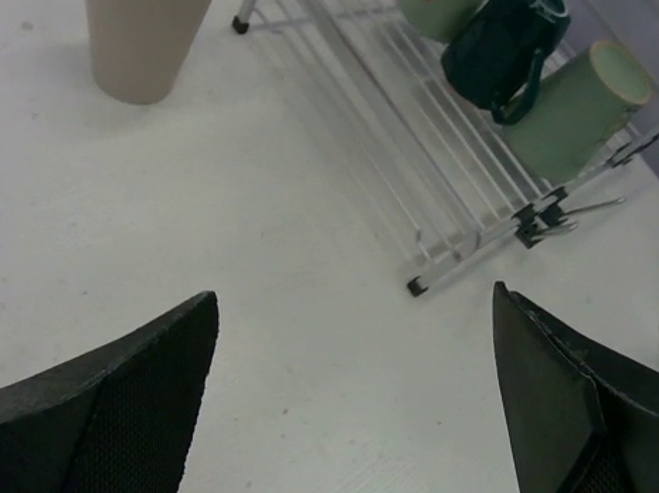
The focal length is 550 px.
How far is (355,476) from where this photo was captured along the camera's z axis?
1.254 ft

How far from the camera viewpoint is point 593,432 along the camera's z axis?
0.072 meters

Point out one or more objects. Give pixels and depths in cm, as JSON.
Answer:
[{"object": "dish rack", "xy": [374, 128], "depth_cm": 53.7}, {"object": "sage green cup", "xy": [580, 106], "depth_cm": 47.3}, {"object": "dark teal mug", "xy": [509, 43], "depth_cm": 48.2}]

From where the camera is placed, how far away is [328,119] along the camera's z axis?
20.40 inches

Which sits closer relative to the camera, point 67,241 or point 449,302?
point 67,241

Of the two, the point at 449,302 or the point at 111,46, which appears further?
the point at 449,302

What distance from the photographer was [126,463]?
0.338 feet

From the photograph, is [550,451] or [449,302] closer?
[550,451]

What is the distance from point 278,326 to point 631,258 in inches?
17.28

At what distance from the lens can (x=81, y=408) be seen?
88 mm

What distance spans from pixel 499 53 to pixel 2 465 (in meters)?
0.508

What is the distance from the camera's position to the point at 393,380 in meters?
0.425

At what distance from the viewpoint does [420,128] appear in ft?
1.844

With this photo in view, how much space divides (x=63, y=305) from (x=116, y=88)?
171 millimetres

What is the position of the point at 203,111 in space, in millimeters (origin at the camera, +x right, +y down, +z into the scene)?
(-104, -113, 468)

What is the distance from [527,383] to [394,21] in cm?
59.3

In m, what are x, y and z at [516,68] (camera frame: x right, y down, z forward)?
(0.174, -0.165, 0.494)

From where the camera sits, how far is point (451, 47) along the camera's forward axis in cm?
53.5
